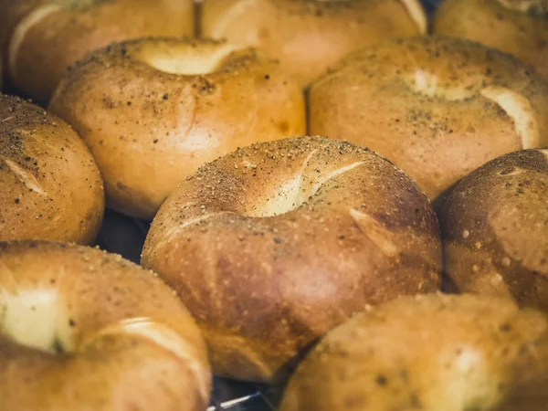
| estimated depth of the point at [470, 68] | 42.5 centimeters |
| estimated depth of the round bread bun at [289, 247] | 31.4 centimeters |
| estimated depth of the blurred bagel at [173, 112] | 39.1 centimeters |
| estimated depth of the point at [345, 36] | 46.2 centimeters |
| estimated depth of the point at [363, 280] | 31.5 centimeters |
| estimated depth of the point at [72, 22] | 46.6 centimeters |
